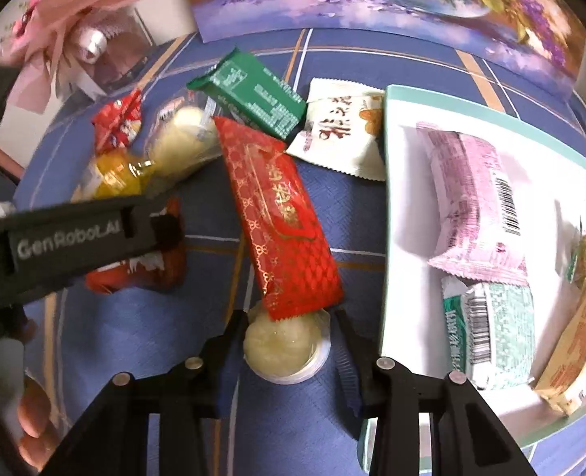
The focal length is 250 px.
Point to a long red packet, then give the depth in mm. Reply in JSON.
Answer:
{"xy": [277, 216], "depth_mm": 116}

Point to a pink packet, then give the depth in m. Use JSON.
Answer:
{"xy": [471, 205], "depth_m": 0.099}

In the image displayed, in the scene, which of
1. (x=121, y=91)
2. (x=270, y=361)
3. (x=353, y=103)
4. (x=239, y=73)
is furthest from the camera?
(x=121, y=91)

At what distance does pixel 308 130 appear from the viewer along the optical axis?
15.3 centimetres

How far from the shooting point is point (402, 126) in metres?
0.158

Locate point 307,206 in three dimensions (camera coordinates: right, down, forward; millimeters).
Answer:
(8, -17, 133)

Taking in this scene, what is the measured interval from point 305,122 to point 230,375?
0.512 feet

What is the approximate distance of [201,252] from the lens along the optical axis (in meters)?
0.154

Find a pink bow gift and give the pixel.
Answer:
(79, 35)

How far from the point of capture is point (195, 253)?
0.508 ft

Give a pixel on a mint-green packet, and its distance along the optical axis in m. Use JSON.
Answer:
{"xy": [492, 329], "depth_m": 0.085}

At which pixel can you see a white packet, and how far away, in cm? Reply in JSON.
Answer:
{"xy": [338, 131], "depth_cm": 14.5}

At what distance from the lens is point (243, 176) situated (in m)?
0.114

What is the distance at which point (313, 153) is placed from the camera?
0.150 metres

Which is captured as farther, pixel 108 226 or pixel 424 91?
pixel 424 91

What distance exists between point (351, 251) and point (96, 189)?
0.571 feet

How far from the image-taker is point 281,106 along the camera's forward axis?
0.508 feet

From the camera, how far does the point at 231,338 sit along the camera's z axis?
0.092 meters

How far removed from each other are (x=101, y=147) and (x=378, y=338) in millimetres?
261

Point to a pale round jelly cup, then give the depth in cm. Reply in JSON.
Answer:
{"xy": [282, 343], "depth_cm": 10.2}

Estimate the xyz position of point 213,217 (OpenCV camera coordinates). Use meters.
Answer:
(-0.053, -0.014, 0.161)

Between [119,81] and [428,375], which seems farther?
[119,81]

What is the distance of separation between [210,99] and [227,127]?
0.050 meters
